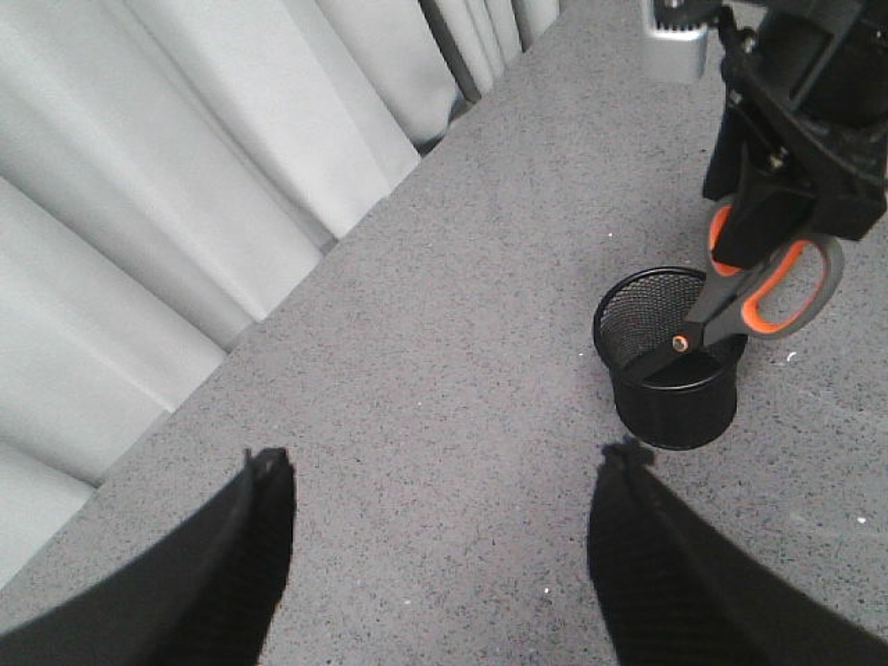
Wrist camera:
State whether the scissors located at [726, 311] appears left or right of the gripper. Right
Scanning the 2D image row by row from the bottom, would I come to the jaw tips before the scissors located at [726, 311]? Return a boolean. True
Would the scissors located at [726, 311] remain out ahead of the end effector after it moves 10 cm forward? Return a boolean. True
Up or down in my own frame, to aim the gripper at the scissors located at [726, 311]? Down
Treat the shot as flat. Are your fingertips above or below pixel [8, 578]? Above
